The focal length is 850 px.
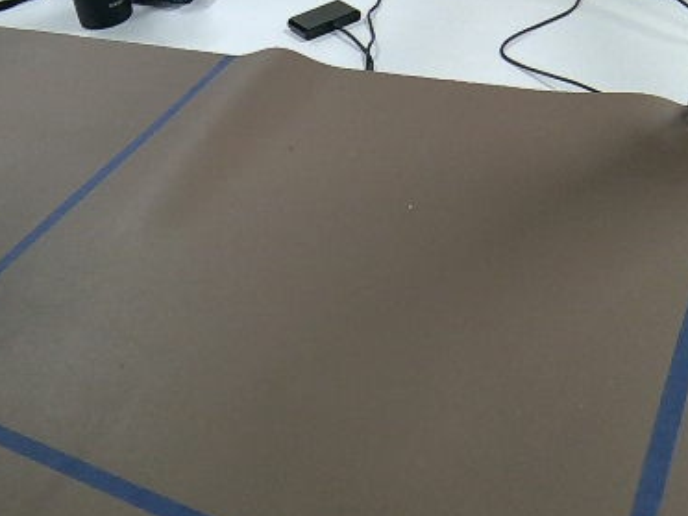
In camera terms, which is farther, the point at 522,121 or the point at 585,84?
the point at 585,84

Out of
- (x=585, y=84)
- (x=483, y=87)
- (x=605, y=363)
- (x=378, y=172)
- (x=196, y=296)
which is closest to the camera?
(x=605, y=363)

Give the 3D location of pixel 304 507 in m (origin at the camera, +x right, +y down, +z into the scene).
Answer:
(-0.018, 0.112, 0.382)

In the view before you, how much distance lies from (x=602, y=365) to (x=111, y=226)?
0.317 m

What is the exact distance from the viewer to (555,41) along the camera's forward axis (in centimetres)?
90.9

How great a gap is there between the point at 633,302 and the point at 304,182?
0.223 m

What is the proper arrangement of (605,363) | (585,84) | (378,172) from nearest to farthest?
(605,363) → (378,172) → (585,84)

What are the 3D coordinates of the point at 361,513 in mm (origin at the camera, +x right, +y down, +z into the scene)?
(8, 113, 377)

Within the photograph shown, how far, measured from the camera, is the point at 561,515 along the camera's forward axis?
369 mm

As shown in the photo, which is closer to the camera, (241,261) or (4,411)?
(4,411)

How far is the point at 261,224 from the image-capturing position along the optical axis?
0.545m

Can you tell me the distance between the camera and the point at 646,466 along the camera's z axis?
38.5 cm

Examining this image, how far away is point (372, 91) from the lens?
0.659 m

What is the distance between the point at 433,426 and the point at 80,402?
0.606 feet

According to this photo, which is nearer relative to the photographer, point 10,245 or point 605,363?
point 605,363

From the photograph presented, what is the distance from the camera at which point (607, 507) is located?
14.60 inches

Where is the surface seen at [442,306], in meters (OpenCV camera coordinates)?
(0.053, 0.026, 0.473)

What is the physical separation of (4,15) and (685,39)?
847mm

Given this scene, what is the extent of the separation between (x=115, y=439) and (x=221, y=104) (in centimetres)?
32.8

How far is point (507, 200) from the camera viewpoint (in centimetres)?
53.8

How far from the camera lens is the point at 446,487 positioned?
1.260ft

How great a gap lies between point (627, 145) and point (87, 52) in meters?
0.478

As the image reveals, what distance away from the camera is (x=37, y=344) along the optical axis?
0.480 metres
